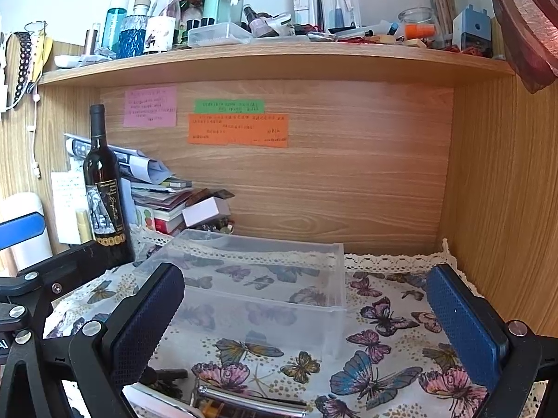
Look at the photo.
(1) For the slowest grab of the butterfly-print cloth at [399, 392], should the gripper parked at the left or right edge of the picture be used?
Solution: Left
(2) In a left-right flipped copy of this picture, which side would the green note at [205, 106] be on relative to the dark wine bottle at [101, 165], right or left?
Solution: Left
(3) Turn this picture upside down. Is the dark wine bottle at [101, 165] then on the right or left of the orange note at [210, 129]?
Solution: Right
